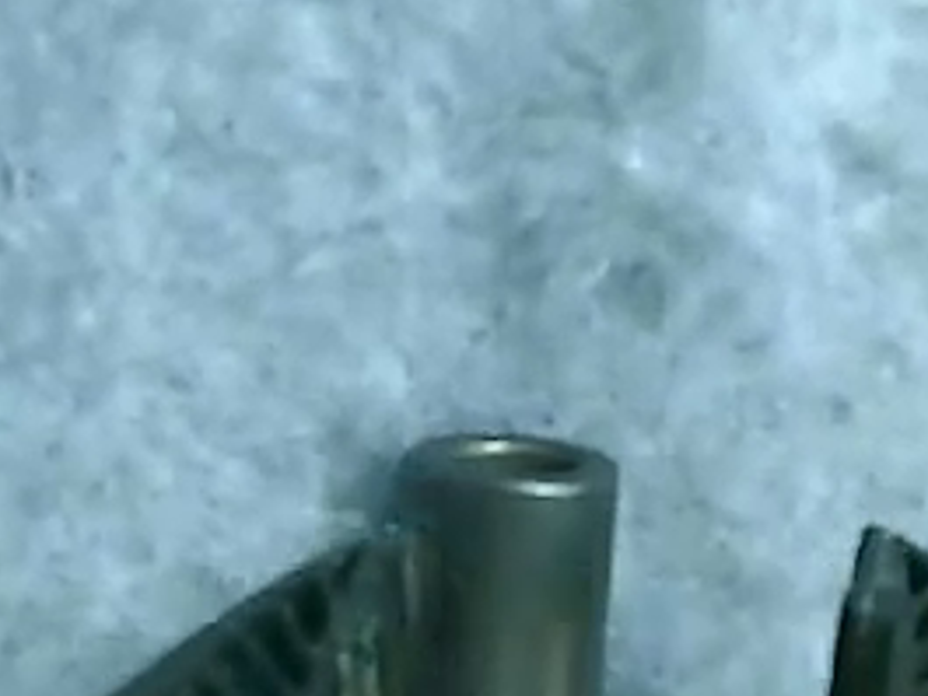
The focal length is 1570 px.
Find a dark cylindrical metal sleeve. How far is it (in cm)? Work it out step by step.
Pixel: (492, 645)
Edges: (383, 654), (604, 669)
Span in the image = sqrt((604 - 383)**2 + (669 - 654)**2) = 222 px
Actual span ~ 1.7 cm
Depth = focal length * actual span / span in the image = 1570 * 1.7 / 222 = 12.0 cm
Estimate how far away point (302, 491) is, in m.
0.14
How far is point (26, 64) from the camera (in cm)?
12.8
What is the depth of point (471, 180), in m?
0.13
